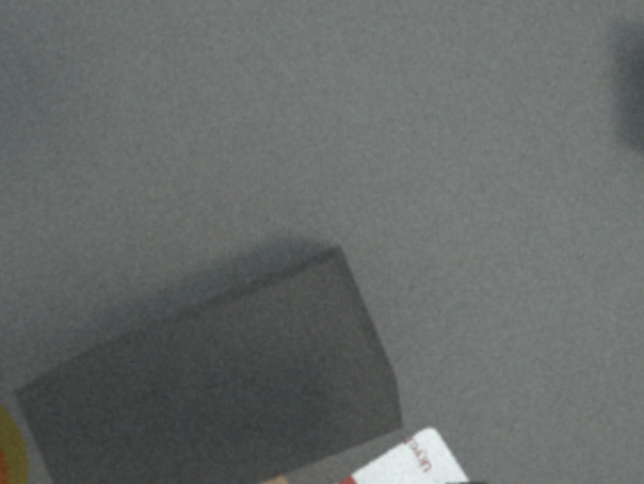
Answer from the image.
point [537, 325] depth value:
10.5 inches.
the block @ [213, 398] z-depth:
8.7 inches.
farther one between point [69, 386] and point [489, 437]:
Point [489, 437].
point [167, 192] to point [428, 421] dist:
4.9 inches.
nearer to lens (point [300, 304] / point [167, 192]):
Point [300, 304].
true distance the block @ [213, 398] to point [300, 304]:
1.5 inches.
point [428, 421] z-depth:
10.7 inches.
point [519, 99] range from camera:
10.2 inches.
